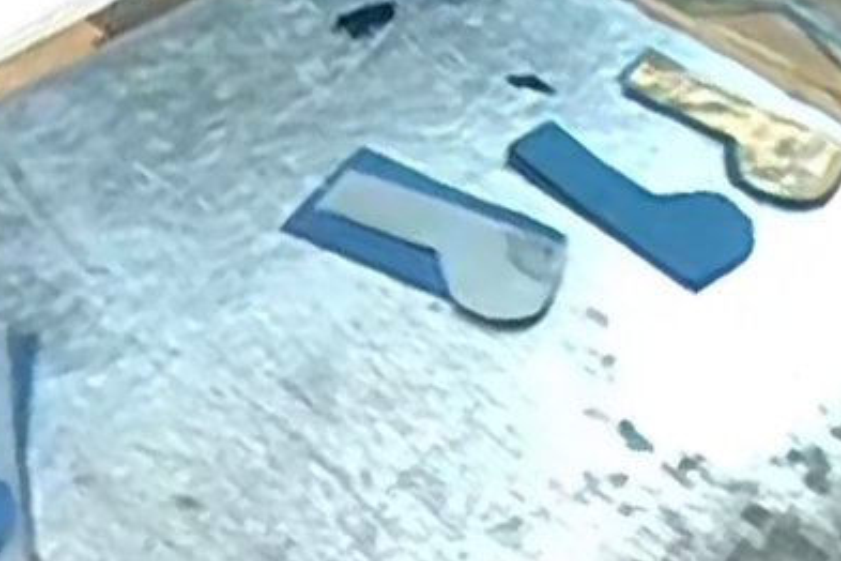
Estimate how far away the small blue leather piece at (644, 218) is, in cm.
73.5
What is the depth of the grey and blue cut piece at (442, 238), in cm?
71.5
